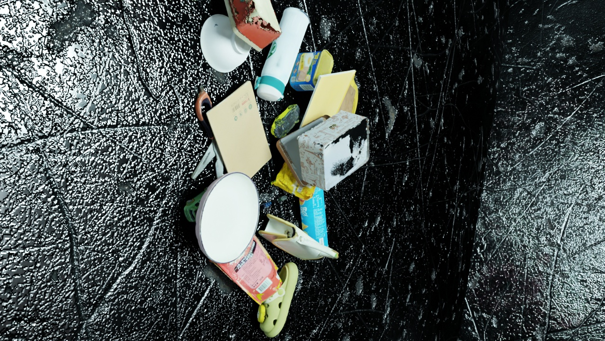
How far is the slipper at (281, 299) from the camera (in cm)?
109.1
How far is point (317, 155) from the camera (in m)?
0.988
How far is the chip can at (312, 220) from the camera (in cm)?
118.6
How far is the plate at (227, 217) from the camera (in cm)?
90.4
